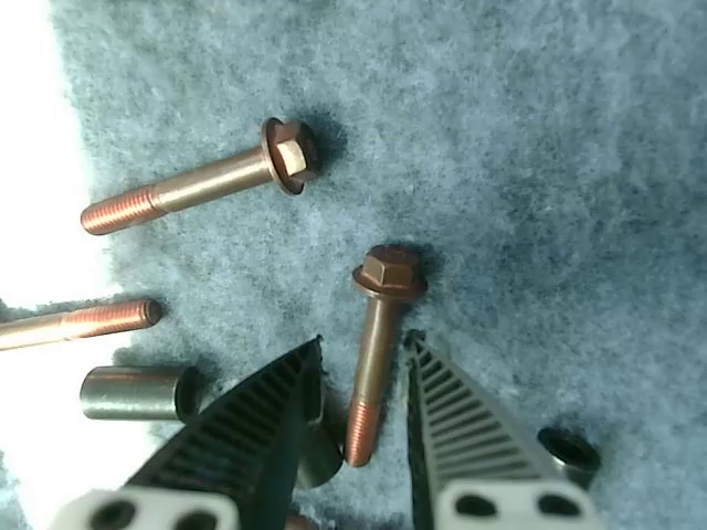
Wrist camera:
> What is the distance between the camera and pixel x=125, y=170?
(A) 14.0 cm
(B) 21.6 cm
(C) 33.2 cm
(D) 51.2 cm
(A) 14.0 cm
> Could you estimate how far pixel x=117, y=236 is from the camera?
(A) 29.5 cm
(B) 7.4 cm
(C) 14.8 cm
(C) 14.8 cm
> Tell me how far into the scene pixel x=685, y=375 sits, measured from the camera.
(A) 6.3 cm
(B) 1.4 cm
(C) 3.0 cm
(D) 13.5 cm
(D) 13.5 cm
> I want to know how far pixel x=274, y=304 is from the camera.
(A) 14.8 cm
(B) 31.9 cm
(C) 6.8 cm
(D) 3.2 cm
(A) 14.8 cm
> For this image, determine the depth of pixel x=392, y=329.
(A) 9.1 cm
(B) 13.7 cm
(B) 13.7 cm
